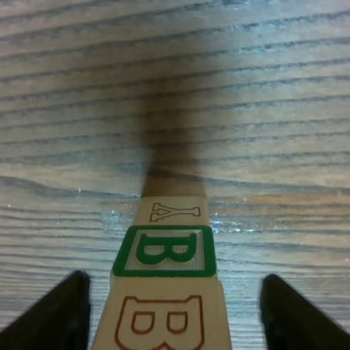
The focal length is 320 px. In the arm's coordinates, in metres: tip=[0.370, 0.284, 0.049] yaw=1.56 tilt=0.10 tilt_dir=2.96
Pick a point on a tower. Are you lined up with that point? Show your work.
Tower: at (165, 282)
Spot straight below the gripper: (182, 211)
Offset right in the image ≈ -0.004 m
Offset up in the image ≈ 0.012 m (measured parallel to the ground, though from here the point appears below the landing spot)
Image right, in the arm's axes = (cos(yaw), sin(yaw)) = (cos(1.56), sin(1.56)) = (0.011, 1.000)
Image up, in the arm's axes = (-sin(yaw), cos(yaw)) = (-1.000, 0.011)
Move = offset right · image right + offset up · image up = -0.004 · (0.011, 1.000) + 0.012 · (-1.000, 0.011) = (-0.012, -0.004) m
New position = tip + move = (0.370, 0.284) + (-0.012, -0.004) = (0.358, 0.280) m
Distance to move = √((-0.012)² + (-0.004)²) = 0.013 m
Lined up (within 0.02 m)? 0.013 < 0.02, so yes
